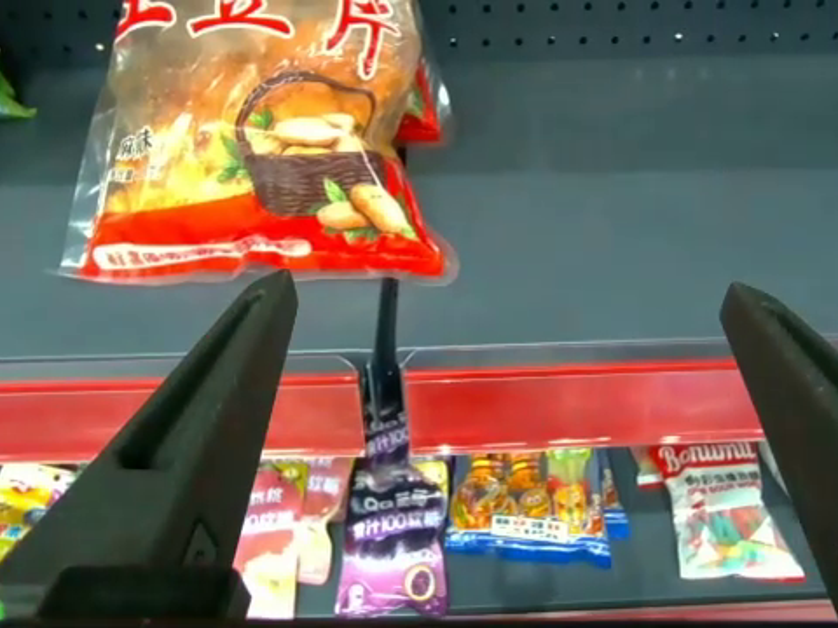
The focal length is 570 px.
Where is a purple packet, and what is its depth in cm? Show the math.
Location: (391, 576)
Edges: (344, 540), (440, 540)
Size in pixels = 440 - 344 = 96 px
True size ≈ 10.4 cm
Distance from the camera = focal length * true size / size in pixels = 570 * 10.4 / 96 = 61.8 cm
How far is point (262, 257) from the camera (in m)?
0.28
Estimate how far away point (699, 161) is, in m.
0.34
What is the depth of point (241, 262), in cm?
27.5
